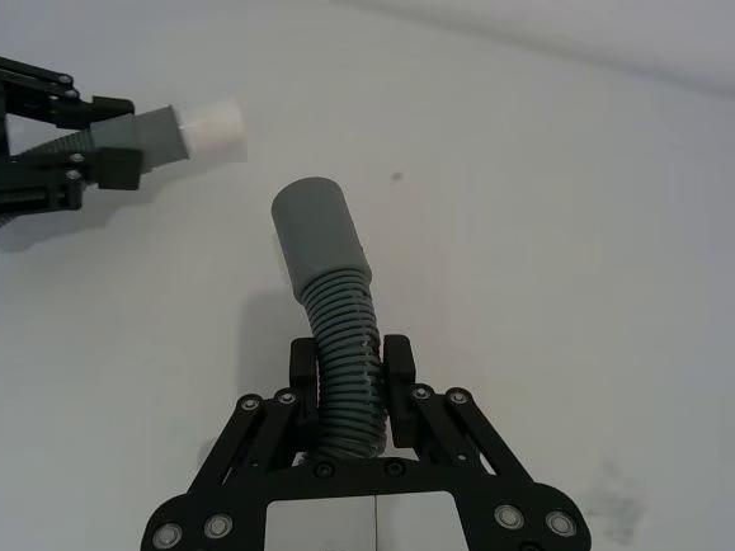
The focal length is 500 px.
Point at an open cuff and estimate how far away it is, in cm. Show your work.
Location: (317, 236)
Endpoints: (281, 247), (354, 225)
Span in pixels = sqrt((354 - 281)^2 + (247 - 225)^2) = 76 px
True span: about 2.8 cm
Distance from the camera = focal length * true span / span in pixels = 500 * 2.8 / 76 = 18.4 cm
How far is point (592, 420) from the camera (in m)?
0.175
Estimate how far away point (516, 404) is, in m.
0.179
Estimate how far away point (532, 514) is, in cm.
10.7
